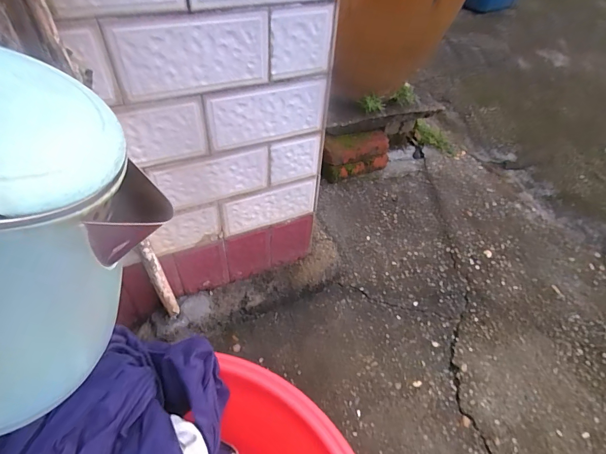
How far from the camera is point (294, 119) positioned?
59.3 centimetres

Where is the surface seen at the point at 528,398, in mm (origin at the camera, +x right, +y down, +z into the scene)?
(445, 338, 704)

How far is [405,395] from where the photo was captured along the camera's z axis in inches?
27.49

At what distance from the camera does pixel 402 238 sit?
995 mm

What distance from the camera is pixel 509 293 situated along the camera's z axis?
2.892 ft

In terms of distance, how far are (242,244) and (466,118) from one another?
1.507 m

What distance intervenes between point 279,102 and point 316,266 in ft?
1.406

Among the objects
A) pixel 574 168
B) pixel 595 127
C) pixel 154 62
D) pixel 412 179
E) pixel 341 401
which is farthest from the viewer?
pixel 595 127

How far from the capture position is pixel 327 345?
77.2 centimetres

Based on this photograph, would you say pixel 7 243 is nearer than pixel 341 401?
Yes

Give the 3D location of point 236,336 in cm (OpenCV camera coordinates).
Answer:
(-14.8, 24.4, 79.2)

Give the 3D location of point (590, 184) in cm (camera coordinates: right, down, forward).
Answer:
(108.6, -16.0, 135.0)

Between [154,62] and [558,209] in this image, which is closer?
[154,62]

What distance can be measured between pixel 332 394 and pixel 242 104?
55.6 cm

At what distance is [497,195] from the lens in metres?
1.184

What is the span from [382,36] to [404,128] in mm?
375

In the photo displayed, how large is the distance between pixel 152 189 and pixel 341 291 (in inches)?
28.67

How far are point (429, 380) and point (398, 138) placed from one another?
913mm

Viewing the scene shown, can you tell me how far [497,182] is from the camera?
4.193ft

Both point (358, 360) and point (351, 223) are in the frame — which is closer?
point (358, 360)

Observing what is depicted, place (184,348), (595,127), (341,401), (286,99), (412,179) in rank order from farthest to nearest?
(595,127), (412,179), (341,401), (286,99), (184,348)

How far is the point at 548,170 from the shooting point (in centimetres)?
141.9

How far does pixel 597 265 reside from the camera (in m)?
1.002
